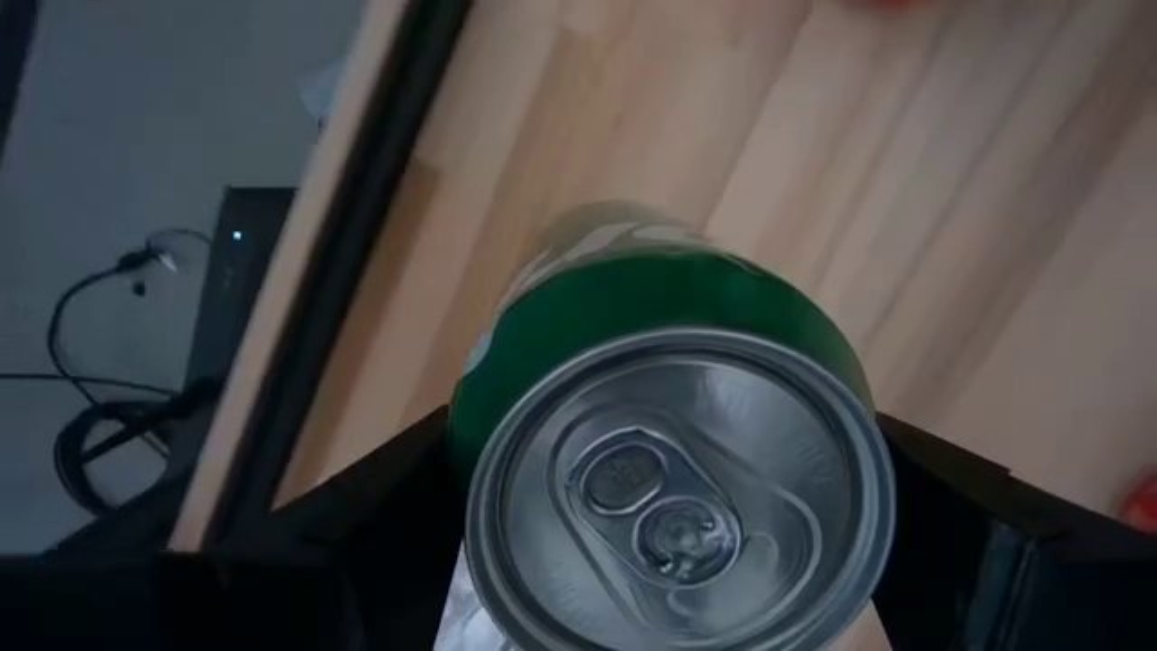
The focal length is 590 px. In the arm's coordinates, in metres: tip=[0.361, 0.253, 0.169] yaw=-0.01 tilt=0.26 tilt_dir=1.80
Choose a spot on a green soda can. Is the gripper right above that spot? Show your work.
Green soda can: at (678, 474)
Where the gripper would land: (637, 433)
Gap right in the picture: about 0.005 m
Gap up in the picture: about 0.002 m
Picture right, in the arm's axes = (cos(yaw), sin(yaw)) = (cos(-0.01), sin(-0.01)) = (1.000, -0.010)
Picture up, in the arm's axes = (-sin(yaw), cos(yaw)) = (0.010, 1.000)
Move = gap right * picture right + gap up * picture up = 0.005 * (1.000, -0.010) + 0.002 * (0.010, 1.000) = (0.005, 0.002) m
New position = tip + move = (0.361, 0.253) + (0.005, 0.002) = (0.366, 0.255) m
Length of the move = sqrt(0.005^2 + 0.002^2) = 0.005 m
Lined up (within 0.02 m)? 0.005 < 0.02, so yes
